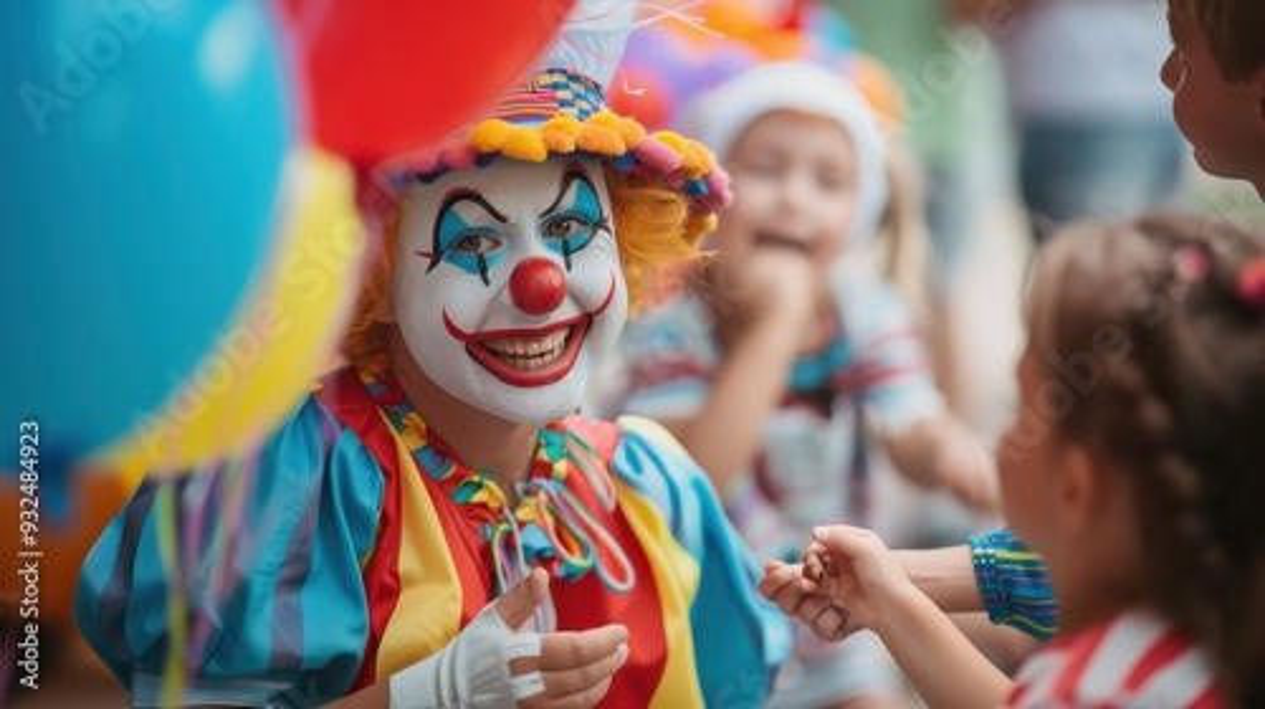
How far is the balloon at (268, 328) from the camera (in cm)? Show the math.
Edges: (340, 159), (133, 483)
Actual size ≈ 21.3 cm
Size in pixels = √((340 − 133)² + (483 − 159)²) = 384 px
Focal length ≈ 3940 px
Distance from the camera = focal length × actual size ÷ size in pixels = 3940 × 21.3 ÷ 384 = 218.5 cm
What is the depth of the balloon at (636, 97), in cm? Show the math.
Edges: (612, 81), (673, 113)
Actual size ≈ 4.6 cm
Size in pixels = √((673 − 612)² + (113 − 81)²) = 69 px
Distance from the camera = focal length × actual size ÷ size in pixels = 3940 × 4.6 ÷ 69 = 262.7 cm
